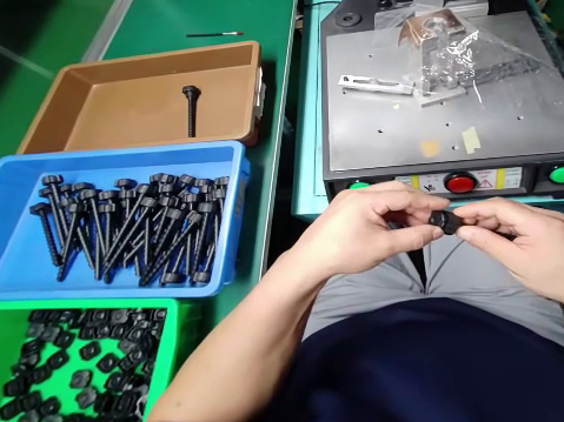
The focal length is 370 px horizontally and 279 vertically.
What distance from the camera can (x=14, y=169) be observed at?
0.646m

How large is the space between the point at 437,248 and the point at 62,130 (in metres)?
0.700

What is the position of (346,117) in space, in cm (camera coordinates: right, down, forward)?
(9.8, -19.0, 54.1)

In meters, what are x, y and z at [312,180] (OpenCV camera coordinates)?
(0.053, -0.067, 0.631)

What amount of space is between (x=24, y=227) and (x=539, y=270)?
0.678 m

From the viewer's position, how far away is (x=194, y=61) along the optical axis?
62.0cm

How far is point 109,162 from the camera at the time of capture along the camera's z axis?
25.40 inches

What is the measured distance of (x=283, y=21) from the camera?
64.1cm

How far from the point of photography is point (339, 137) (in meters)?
0.534

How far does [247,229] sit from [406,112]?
320mm

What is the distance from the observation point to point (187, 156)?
0.577m

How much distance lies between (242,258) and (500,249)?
33.4 cm

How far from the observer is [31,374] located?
57.6cm

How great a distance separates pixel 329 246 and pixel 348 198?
0.164 ft

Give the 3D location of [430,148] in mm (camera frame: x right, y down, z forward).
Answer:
(207, -111, 478)

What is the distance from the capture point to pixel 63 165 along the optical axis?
2.215ft

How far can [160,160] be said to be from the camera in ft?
1.992
